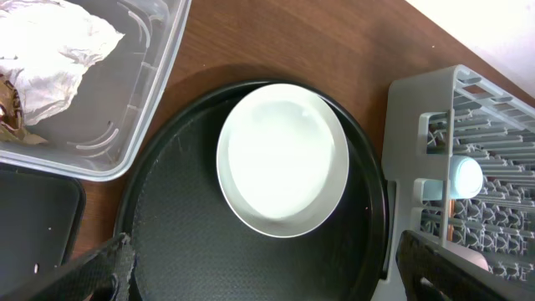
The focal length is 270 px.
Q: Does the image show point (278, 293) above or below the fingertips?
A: below
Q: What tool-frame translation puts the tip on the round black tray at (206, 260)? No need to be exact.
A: 7 centimeters to the left, 17 centimeters down, 15 centimeters forward
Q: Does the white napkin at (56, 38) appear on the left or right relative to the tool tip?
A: left
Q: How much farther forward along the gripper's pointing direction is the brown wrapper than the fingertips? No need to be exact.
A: around 11 centimeters
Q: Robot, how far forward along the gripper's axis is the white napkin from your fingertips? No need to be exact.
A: around 17 centimeters
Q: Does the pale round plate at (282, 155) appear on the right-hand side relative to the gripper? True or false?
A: true
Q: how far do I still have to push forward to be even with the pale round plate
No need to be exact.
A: around 24 centimeters
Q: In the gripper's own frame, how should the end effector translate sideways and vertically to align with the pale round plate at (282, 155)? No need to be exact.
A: 2 centimeters to the right, 9 centimeters down
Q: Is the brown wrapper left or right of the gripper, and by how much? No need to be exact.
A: 19 centimeters to the left
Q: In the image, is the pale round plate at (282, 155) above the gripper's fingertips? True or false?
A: true
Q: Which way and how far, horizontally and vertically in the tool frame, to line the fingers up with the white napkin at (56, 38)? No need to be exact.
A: 18 centimeters to the left, 6 centimeters up
